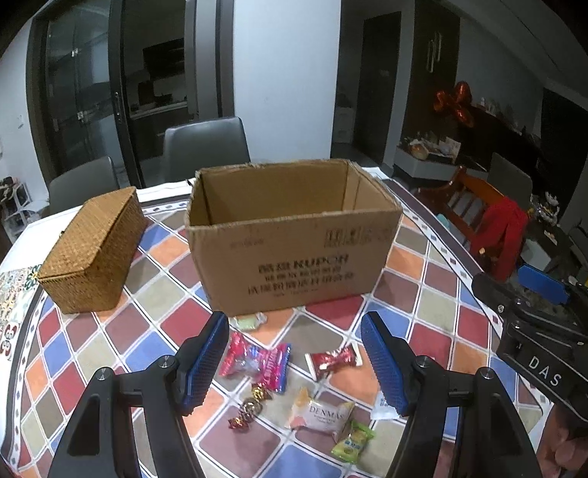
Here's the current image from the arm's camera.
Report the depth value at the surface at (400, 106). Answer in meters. around 2.12 m
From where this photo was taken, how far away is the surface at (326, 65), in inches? around 43 in
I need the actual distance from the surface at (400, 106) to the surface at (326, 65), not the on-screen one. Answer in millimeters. around 1490 mm
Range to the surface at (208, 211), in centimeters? around 34 cm
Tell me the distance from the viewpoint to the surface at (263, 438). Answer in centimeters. around 18 cm
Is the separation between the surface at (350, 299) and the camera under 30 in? yep
